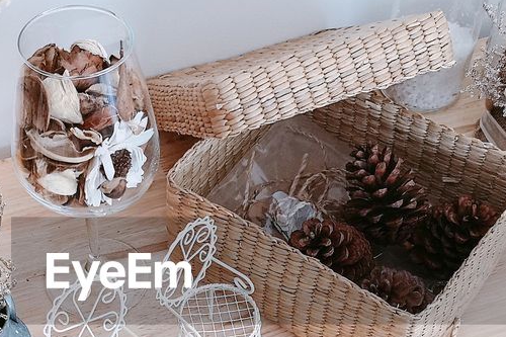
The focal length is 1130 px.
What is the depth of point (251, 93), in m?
0.791
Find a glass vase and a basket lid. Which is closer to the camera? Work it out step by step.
Glass vase: at (83, 115), depth ≈ 72.6 cm
Basket lid: at (298, 75), depth ≈ 80.2 cm
Compare the depths: 72.6 < 80.2
Answer: glass vase
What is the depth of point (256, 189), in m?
0.888
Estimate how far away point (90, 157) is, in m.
0.743
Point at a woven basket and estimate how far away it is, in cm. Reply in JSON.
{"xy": [325, 287], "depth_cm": 76.6}
